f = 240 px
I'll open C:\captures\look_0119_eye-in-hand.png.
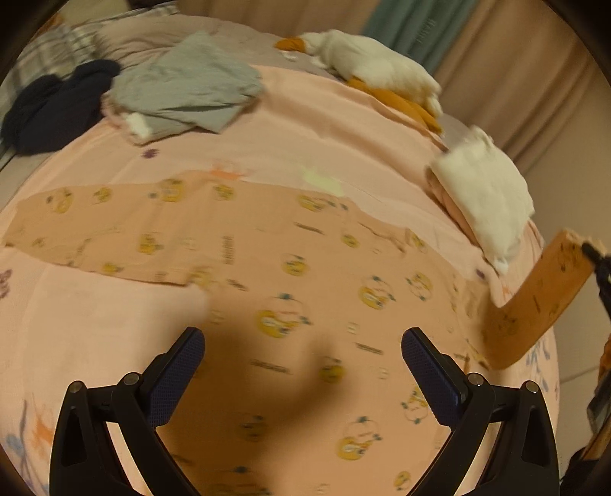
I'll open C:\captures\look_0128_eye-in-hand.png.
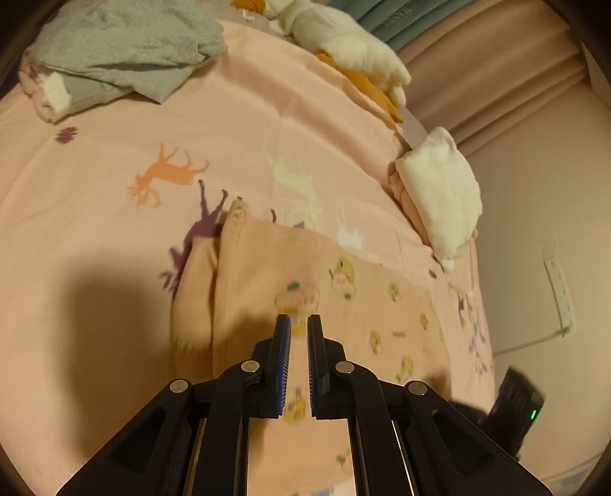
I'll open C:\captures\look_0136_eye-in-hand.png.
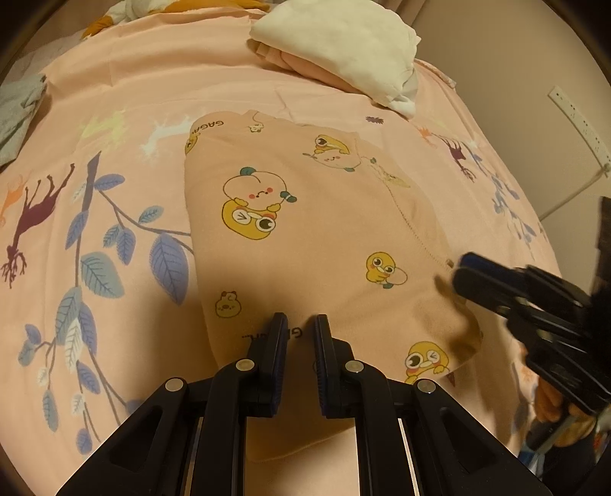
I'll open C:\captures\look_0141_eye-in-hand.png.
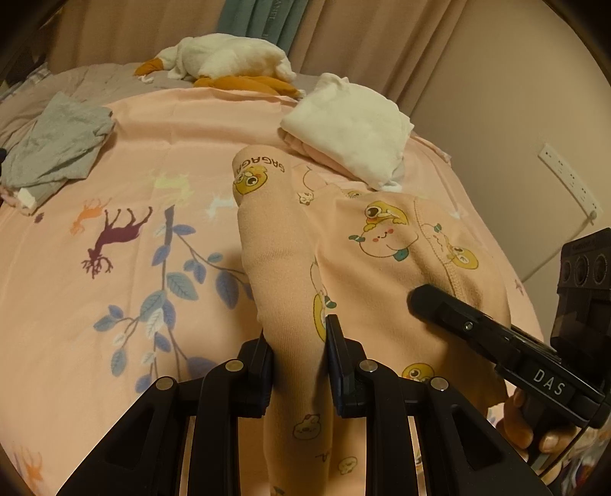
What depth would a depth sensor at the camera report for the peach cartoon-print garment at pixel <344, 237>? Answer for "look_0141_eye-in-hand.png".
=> 15.2 cm
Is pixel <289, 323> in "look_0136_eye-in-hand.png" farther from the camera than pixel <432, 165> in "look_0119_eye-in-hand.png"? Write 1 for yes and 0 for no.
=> 0
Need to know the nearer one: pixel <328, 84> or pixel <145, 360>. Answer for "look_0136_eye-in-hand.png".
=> pixel <145, 360>
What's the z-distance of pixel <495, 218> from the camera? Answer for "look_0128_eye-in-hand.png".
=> 104.8 cm
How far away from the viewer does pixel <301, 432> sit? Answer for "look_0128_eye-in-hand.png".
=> 15.0 cm
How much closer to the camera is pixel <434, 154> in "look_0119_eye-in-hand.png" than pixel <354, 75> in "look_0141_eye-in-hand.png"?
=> 59.7 cm
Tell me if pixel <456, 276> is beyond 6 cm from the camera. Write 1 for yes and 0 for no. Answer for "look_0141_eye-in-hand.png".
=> 1
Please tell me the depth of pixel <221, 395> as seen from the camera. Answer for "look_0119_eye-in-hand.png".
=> 15.8 cm
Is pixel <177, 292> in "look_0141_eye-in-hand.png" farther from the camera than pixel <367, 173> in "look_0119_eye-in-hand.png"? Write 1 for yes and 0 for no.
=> 0
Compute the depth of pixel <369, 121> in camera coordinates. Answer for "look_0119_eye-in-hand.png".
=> 40.7 cm
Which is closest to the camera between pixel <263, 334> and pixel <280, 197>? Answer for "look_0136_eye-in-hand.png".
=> pixel <263, 334>
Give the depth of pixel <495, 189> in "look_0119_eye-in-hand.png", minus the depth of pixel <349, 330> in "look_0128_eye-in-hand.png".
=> 14.6 cm
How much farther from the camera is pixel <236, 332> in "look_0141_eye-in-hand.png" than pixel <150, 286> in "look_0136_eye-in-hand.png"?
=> 10.4 cm
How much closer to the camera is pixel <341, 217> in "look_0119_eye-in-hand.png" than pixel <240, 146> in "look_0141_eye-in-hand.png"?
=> 13.4 cm
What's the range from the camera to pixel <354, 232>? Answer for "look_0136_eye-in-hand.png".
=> 14.8 cm
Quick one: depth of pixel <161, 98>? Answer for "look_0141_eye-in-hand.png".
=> 35.1 cm
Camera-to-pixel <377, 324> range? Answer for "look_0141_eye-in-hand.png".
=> 13.2 cm
